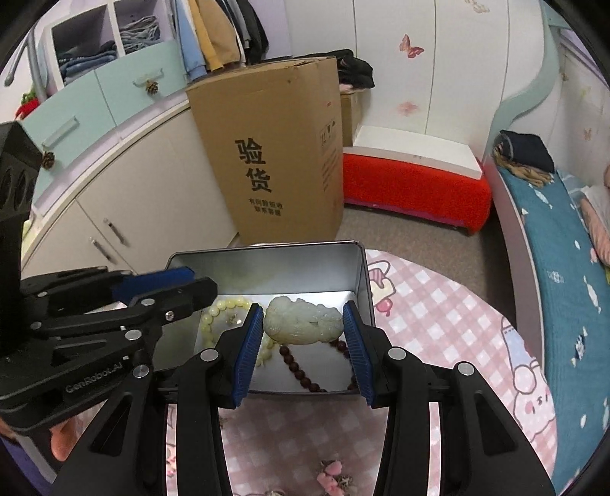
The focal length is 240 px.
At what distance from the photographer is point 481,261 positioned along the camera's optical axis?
956mm

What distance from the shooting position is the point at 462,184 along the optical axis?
0.848 metres

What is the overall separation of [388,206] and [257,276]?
1.096 m

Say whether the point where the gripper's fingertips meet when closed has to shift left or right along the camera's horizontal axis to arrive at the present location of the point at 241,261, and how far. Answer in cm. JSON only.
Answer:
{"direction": "left", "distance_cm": 4.4}

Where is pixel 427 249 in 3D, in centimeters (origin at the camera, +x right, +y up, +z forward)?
(63.5, 2.3, 106.0)

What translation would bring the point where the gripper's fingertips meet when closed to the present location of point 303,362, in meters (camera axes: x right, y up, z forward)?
(0.001, -0.045, 0.035)

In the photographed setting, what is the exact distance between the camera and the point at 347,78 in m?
0.789

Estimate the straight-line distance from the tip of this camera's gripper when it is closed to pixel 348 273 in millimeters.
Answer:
63

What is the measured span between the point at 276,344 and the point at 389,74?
130.1 centimetres

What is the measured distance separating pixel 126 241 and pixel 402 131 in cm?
136.9

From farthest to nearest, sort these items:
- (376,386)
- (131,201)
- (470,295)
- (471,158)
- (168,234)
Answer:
(471,158)
(168,234)
(131,201)
(470,295)
(376,386)

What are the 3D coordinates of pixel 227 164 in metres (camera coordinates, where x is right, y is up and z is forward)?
(-0.276, 0.338, 0.813)

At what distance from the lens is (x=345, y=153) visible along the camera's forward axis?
1.029 metres

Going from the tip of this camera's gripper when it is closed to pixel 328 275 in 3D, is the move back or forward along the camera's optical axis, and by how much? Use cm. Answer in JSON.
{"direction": "forward", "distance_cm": 5.2}

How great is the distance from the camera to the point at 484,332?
0.153 metres

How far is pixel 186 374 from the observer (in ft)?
0.212

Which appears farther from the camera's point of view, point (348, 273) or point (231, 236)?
point (231, 236)

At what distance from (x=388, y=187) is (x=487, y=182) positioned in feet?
1.757

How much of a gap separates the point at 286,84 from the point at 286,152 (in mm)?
227

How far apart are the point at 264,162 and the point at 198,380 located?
2.536 feet

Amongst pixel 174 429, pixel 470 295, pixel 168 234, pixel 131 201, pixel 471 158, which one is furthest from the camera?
pixel 471 158

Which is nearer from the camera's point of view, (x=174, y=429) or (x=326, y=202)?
(x=174, y=429)

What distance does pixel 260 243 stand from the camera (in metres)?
1.138

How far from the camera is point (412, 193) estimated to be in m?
1.011

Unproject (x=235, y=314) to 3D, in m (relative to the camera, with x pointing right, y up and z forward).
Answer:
(-0.058, -0.053, 0.198)

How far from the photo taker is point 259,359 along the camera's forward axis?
0.560 ft

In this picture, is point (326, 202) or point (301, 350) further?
point (326, 202)
